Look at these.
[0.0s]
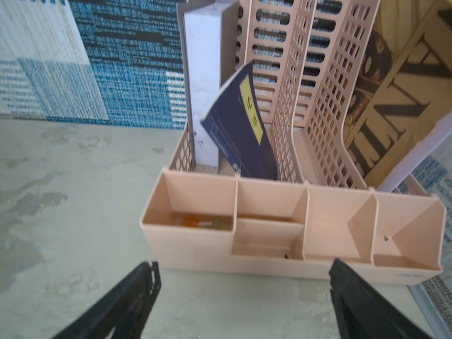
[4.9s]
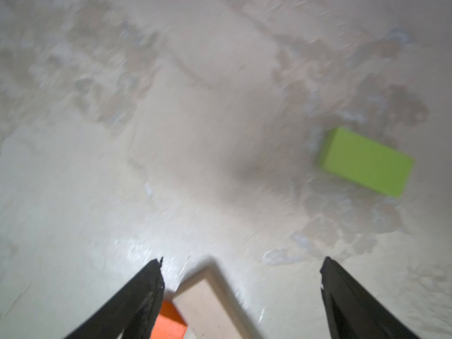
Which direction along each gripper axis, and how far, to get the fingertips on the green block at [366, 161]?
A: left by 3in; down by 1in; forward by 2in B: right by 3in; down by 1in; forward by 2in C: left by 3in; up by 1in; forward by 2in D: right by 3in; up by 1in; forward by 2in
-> D: right by 3in; up by 1in; forward by 2in
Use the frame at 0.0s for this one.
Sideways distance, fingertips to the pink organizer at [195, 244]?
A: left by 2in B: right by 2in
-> A: left by 2in
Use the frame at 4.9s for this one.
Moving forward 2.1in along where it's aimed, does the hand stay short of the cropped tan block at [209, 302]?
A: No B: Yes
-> A: No
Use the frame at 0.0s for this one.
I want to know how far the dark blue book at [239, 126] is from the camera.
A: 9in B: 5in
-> A: 9in
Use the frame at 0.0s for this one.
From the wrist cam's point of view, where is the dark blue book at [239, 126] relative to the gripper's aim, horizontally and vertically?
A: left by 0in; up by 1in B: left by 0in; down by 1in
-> A: left by 0in; up by 1in
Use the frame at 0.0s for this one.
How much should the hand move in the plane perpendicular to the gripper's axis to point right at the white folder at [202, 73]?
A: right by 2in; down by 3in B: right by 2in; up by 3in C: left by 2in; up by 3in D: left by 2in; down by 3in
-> C: left by 2in; up by 3in
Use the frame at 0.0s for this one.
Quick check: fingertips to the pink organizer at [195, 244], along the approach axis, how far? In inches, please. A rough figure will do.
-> 3in
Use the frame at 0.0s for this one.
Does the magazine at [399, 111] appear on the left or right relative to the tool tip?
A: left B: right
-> B: right
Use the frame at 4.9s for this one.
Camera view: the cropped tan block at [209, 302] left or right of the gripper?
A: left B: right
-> A: left
